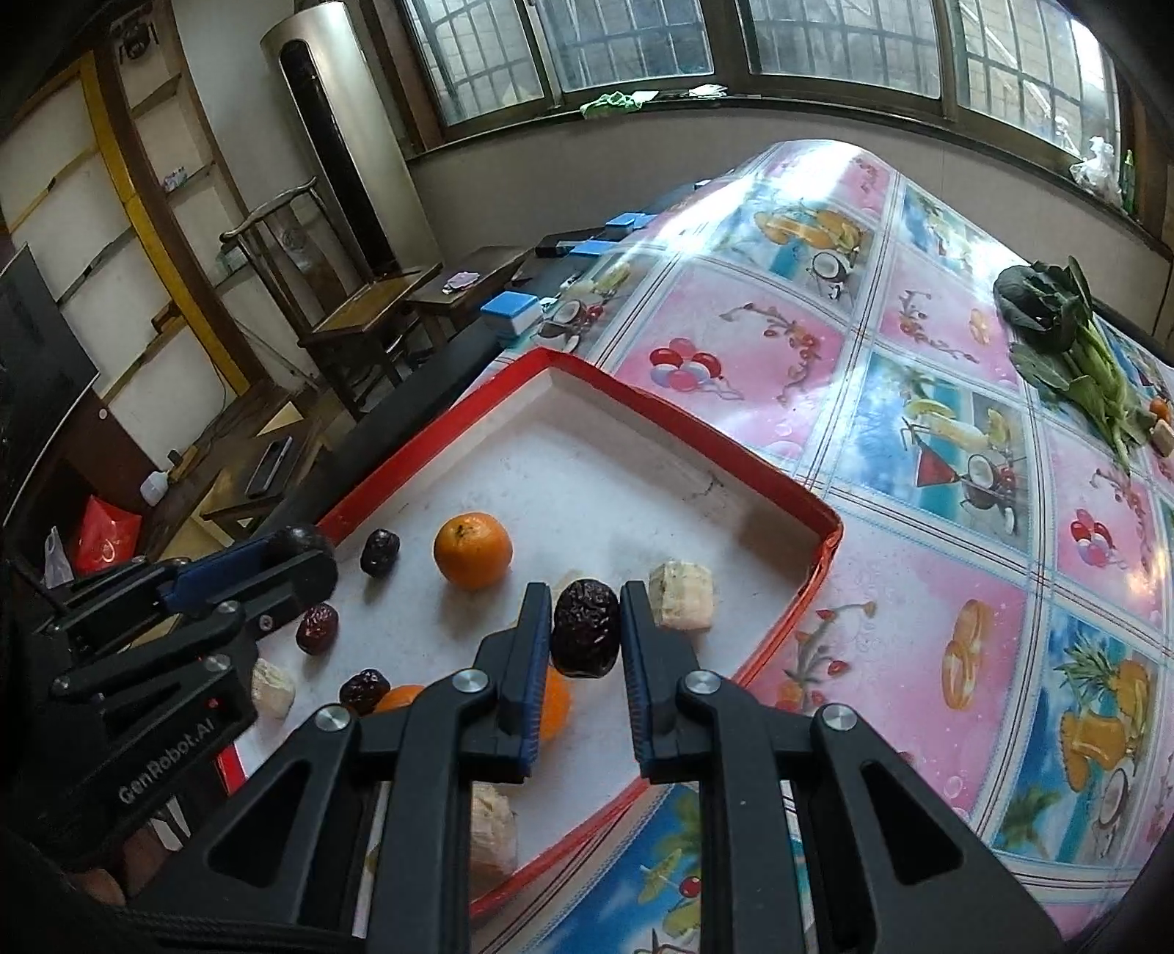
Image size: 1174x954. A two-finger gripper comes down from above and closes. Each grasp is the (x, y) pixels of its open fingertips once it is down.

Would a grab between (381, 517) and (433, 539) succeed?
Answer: No

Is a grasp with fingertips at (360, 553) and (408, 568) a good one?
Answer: Yes

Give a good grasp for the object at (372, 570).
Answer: [[351, 595], [417, 520]]

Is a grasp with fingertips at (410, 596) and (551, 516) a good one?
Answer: Yes

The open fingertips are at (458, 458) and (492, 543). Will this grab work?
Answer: No

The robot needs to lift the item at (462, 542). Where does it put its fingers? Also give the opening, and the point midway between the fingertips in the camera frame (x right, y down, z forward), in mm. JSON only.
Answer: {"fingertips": [[455, 607], [511, 519]], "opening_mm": 52, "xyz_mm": [-47, 37, 209]}

